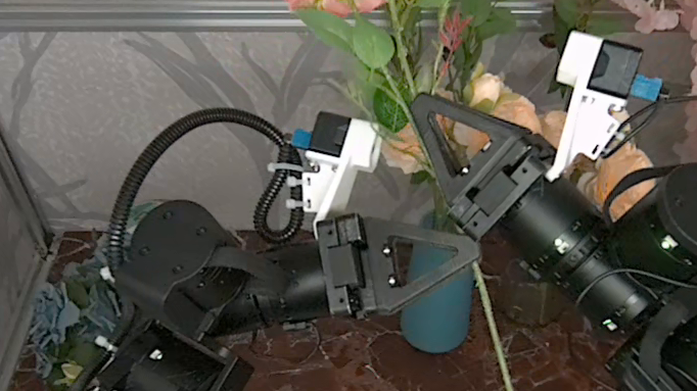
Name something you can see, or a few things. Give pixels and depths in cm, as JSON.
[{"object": "large peach rose spray", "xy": [486, 92], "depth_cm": 56.2}, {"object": "blue-grey rose bunch", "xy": [84, 304], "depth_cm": 103.9}, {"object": "teal ceramic vase", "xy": [437, 320], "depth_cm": 99.1}]
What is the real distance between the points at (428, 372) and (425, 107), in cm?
59.8
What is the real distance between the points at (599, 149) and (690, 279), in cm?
10.8
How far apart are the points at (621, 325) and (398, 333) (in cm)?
62.8
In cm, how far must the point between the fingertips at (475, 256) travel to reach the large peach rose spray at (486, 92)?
13.3
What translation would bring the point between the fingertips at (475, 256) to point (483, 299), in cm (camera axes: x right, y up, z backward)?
0.6, -3.0, -0.3
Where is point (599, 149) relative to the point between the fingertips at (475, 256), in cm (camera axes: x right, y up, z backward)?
7.4, 6.7, 3.6
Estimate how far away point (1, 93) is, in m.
1.07
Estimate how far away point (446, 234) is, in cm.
51.2
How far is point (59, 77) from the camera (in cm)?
105.0
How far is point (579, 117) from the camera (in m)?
0.47
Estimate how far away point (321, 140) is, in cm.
52.8
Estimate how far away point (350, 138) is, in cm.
52.5
